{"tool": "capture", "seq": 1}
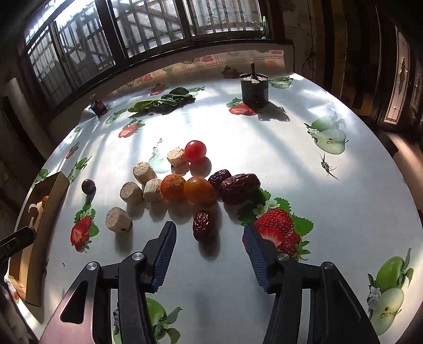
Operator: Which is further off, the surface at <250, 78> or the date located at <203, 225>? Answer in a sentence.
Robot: The surface at <250, 78>, it's more distant.
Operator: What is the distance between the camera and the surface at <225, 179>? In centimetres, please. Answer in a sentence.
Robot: It's about 17.5 centimeters away.
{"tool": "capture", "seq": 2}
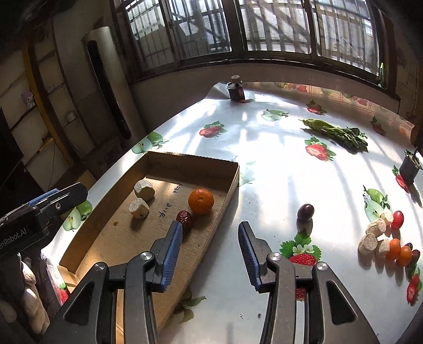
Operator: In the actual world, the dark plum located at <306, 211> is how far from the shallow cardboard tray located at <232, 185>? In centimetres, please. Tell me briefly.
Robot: About 10.5 centimeters.
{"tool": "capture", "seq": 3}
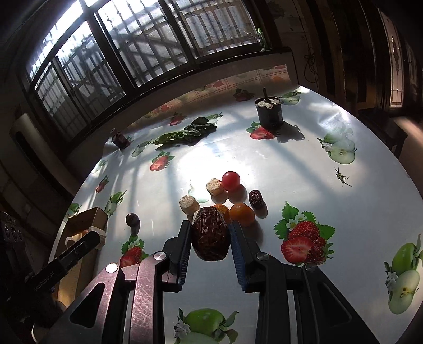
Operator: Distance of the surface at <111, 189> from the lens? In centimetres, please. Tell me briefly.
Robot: Around 42.1 centimeters.
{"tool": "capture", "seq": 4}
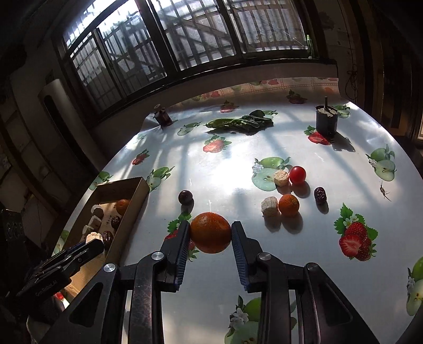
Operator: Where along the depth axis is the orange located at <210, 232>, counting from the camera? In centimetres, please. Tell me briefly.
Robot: Roughly 11.2 centimeters.
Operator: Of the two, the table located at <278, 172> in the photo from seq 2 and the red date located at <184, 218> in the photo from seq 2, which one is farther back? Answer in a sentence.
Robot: My answer is the table.
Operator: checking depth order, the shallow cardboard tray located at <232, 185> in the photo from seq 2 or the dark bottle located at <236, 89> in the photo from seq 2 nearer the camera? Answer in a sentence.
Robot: The shallow cardboard tray is in front.
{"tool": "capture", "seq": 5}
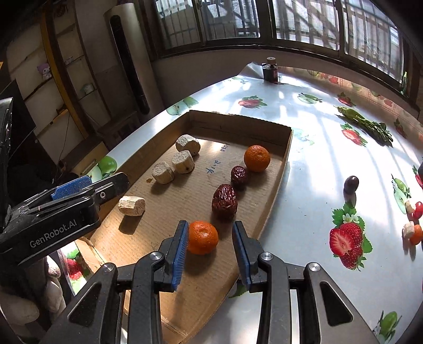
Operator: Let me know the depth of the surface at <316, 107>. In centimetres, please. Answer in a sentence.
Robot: It's roughly 32.6 centimeters from the lens.
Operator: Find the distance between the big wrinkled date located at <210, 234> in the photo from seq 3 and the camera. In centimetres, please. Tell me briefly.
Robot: Roughly 10.5 centimeters.
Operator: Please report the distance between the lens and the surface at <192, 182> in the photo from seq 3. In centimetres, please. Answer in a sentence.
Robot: It's 30.5 centimeters away.
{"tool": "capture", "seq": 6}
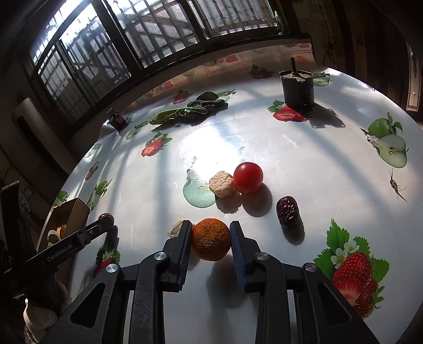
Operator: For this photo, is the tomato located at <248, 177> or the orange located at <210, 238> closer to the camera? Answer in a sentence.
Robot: That would be the orange.
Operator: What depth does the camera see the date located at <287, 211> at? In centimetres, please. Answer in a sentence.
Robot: The date located at <287, 211> sits about 11.6 centimeters away.
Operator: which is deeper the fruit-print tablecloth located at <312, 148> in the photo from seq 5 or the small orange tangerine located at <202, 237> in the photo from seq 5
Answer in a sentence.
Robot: The fruit-print tablecloth is more distant.
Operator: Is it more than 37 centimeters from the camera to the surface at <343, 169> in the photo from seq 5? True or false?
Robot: False.
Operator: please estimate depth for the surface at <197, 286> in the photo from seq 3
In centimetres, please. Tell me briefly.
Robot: Close to 17.1 centimeters.
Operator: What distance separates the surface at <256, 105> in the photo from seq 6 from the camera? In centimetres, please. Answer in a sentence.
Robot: I'd say 27.4 centimeters.
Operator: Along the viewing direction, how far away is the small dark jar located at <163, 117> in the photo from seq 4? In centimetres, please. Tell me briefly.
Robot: Roughly 64.3 centimeters.
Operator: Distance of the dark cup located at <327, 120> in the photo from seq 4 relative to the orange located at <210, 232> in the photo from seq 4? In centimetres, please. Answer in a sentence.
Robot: It comes to 35.6 centimeters.
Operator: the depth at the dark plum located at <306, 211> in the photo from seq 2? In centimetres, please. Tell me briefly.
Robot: Estimated at 18.0 centimeters.
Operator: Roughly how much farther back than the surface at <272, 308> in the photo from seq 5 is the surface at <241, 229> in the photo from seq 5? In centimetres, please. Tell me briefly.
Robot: 5.9 centimeters.
